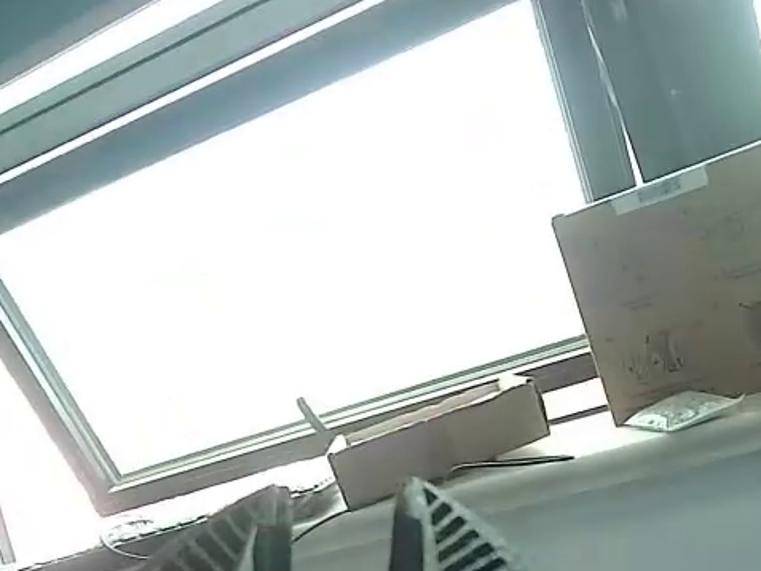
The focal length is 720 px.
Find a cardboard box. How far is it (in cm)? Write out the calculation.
Location: (709, 294)
Edge pixels: (668, 175), (741, 395)
Apparent size = √((741 - 668)² + (395 - 175)²) = 232 px
Real size ≈ 18.4 cm
Distance from the camera = focal length × real size / apparent size = 720 × 18.4 / 232 = 57.1 cm
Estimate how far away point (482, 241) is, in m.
0.828
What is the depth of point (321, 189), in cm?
87.0
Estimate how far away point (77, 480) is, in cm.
102.3
